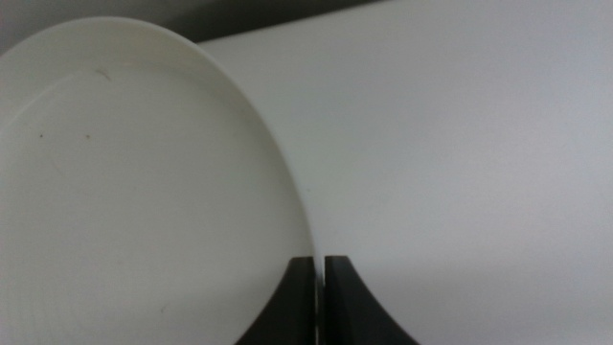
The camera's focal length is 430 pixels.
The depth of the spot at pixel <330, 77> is 19.6 cm.
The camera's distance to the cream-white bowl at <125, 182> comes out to 14.7 cm.
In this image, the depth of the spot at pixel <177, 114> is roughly 14.5 cm.
